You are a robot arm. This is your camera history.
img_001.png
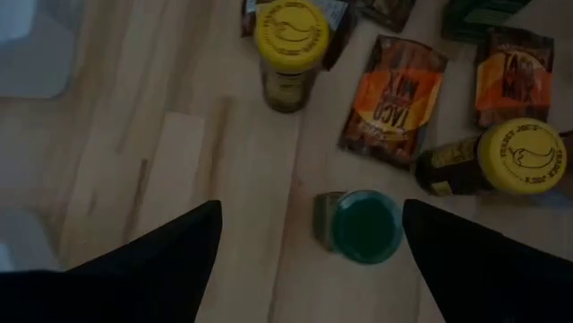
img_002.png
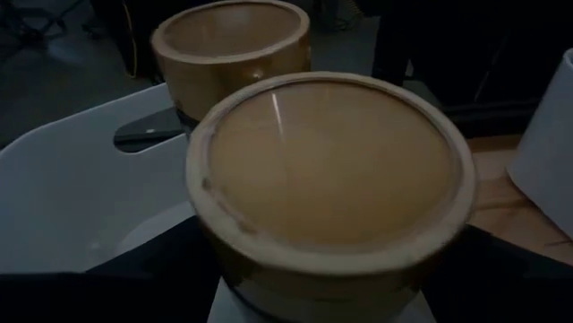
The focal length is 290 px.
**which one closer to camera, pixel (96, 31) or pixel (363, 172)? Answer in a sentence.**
Out of pixel (96, 31) and pixel (363, 172), closest to the camera is pixel (363, 172).

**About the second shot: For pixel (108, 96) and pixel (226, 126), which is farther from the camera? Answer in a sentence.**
Out of pixel (108, 96) and pixel (226, 126), the one further from the camera is pixel (108, 96).

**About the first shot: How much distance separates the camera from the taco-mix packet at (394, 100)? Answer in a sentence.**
In camera coordinates, the taco-mix packet at (394, 100) has a depth of 28.6 cm.

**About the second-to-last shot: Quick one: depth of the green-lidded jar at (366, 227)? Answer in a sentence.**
Measured from the camera, the green-lidded jar at (366, 227) is 18.0 cm away.

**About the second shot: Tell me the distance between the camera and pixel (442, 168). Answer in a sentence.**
The depth at pixel (442, 168) is 7.1 cm.

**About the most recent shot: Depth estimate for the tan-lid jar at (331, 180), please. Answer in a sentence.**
The range from the camera to the tan-lid jar at (331, 180) is 7.8 cm.

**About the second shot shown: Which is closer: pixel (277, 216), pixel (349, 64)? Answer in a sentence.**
Looking at pixel (277, 216) and pixel (349, 64), the camera sits closer to pixel (277, 216).

